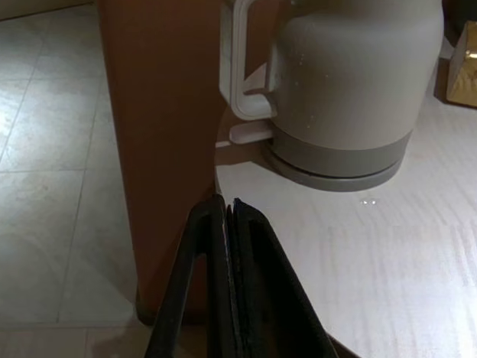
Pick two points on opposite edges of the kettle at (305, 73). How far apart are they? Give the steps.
Physical size ≈ 16.9 cm
Endpoints: (219, 73), (431, 73)
Size in pixels = 431 − 219 = 212 px
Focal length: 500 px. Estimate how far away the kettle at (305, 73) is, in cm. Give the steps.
Depth = focal length × physical size / size in pixels = 500 × 16.9 / 212 = 39.9 cm
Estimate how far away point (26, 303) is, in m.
1.21
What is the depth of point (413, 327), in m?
0.36
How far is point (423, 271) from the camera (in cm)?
39.2
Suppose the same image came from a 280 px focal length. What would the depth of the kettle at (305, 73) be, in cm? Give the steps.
Depth = focal length × physical size / size in pixels = 280 × 16.9 / 212 = 22.3 cm
